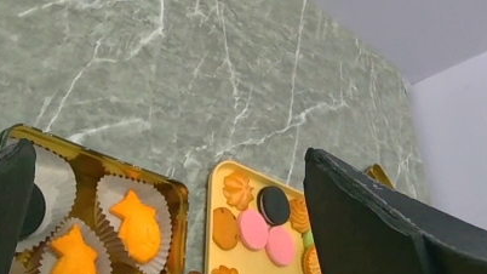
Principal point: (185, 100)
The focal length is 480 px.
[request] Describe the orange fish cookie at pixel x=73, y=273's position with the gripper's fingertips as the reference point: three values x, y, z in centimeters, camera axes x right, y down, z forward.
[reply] (-8.0, 11.4, 20.9)
